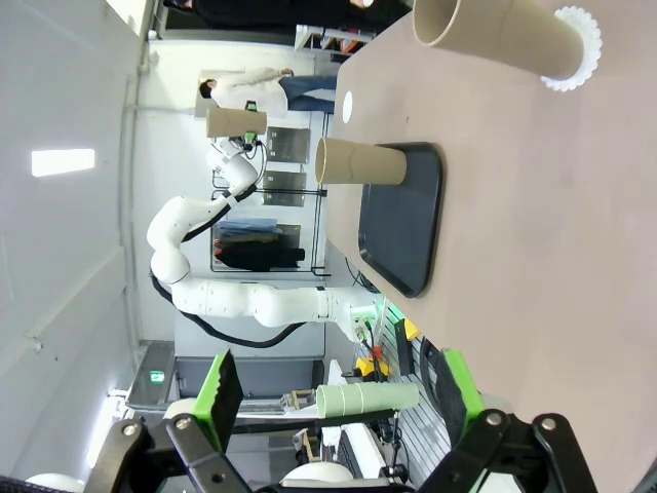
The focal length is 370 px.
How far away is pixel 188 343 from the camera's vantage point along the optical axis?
4332 millimetres

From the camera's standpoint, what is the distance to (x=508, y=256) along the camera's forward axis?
0.406 m

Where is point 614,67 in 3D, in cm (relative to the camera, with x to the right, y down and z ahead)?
(25.1, -16.9, 23.4)

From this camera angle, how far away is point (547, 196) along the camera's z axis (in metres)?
0.340

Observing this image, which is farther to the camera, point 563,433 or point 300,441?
point 300,441

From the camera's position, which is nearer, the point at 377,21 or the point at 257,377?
the point at 377,21

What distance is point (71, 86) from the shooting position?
2.197m

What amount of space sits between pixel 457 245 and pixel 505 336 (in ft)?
0.517

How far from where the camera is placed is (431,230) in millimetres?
562

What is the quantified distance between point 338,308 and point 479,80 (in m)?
0.815

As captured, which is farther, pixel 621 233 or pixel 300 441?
pixel 300 441

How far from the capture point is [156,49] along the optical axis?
362.4 centimetres

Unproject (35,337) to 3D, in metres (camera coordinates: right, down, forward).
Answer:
(-1.993, 0.541, 1.878)

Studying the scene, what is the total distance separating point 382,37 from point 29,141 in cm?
236.3

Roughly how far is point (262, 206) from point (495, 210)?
4096mm

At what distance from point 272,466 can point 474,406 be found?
453.2 cm

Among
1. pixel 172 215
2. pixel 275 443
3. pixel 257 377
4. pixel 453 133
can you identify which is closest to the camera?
pixel 453 133

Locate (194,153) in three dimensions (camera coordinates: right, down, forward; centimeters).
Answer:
(-161.4, -118.9, 400.5)

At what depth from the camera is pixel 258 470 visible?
380.8cm

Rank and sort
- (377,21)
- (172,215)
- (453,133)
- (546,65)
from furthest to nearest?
(377,21) > (172,215) > (453,133) > (546,65)

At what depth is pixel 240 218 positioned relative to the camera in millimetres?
4300

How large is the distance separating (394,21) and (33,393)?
11.620ft

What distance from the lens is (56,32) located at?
174.8 cm
